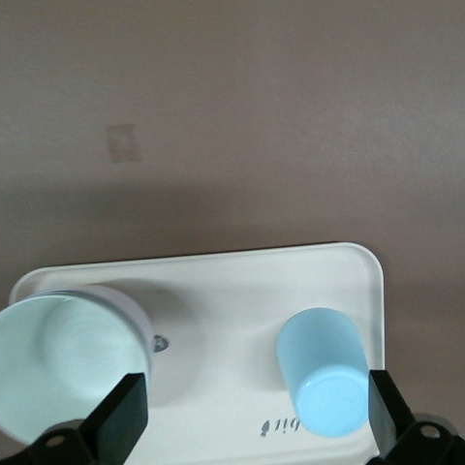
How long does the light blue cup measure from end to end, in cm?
9.9cm

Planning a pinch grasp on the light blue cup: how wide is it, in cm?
6.0cm

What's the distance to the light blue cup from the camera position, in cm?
27.1cm

